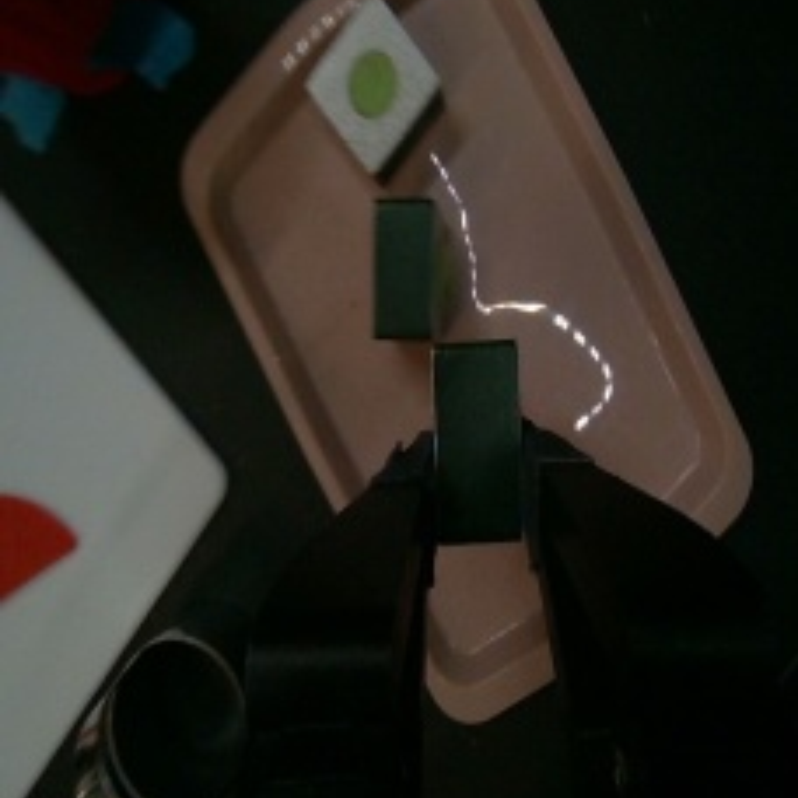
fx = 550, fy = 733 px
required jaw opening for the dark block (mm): 20
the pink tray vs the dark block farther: pink tray
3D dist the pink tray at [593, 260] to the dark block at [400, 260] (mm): 83
